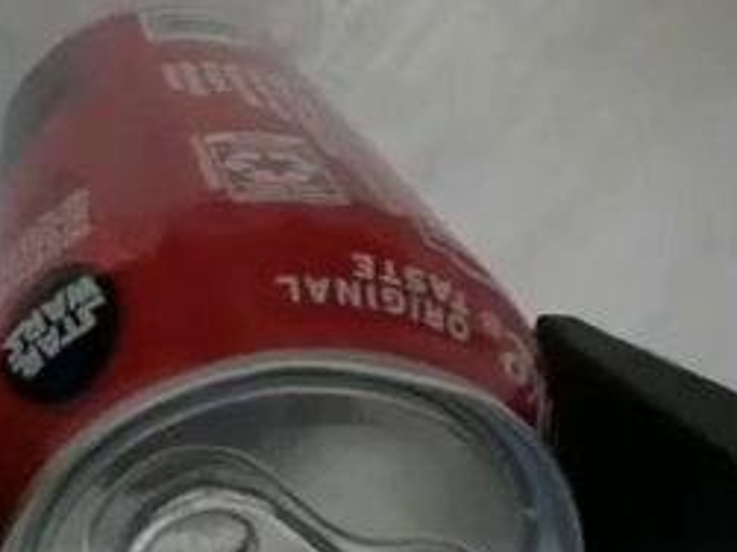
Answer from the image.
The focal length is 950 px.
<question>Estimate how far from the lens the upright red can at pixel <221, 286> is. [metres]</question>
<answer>0.080 metres</answer>
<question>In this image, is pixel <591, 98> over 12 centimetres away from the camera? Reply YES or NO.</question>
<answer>YES</answer>
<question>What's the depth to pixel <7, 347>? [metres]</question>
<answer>0.082 metres</answer>
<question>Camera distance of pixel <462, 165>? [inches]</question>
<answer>8.5 inches</answer>
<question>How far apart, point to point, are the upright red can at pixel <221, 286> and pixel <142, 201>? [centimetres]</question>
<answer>1.7 centimetres</answer>
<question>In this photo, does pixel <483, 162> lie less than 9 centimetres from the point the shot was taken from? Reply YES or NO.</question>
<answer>NO</answer>
